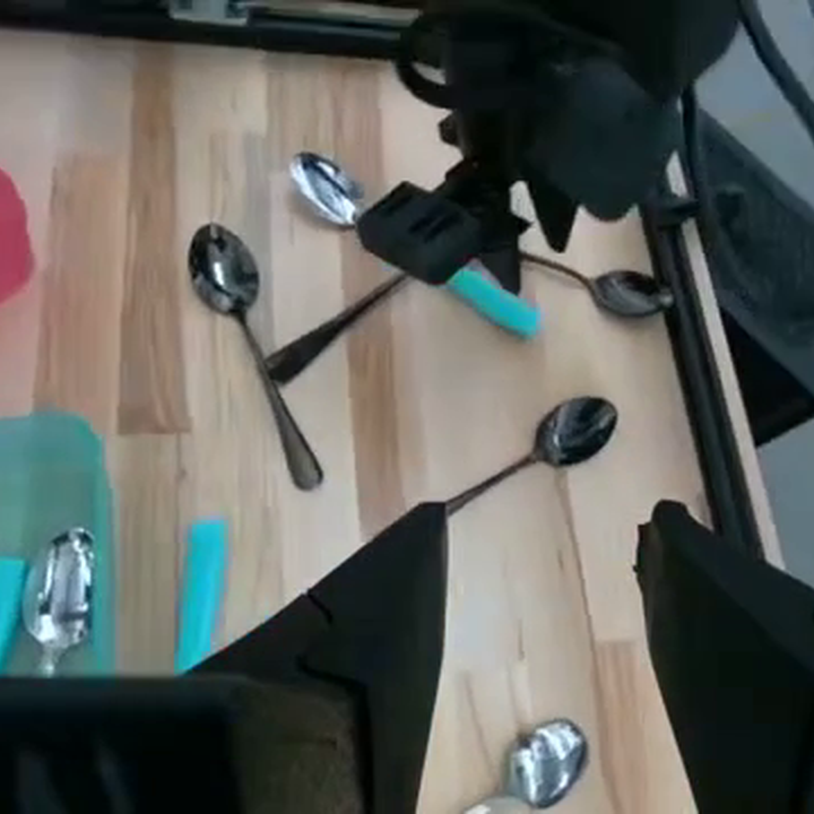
### The turquoise handle at (204, 573), relative to the gripper: left side or right side?
Left.

### how far ahead along the gripper direction is the dark spoon at (220, 258)
35.1cm.

### Given the wrist camera frame, should the end effector be moved up or down to point directly at the turquoise handle at (204, 573)?
Down.

### quick check: the dark spoon at (220, 258) left or right of the tool tip
Left.

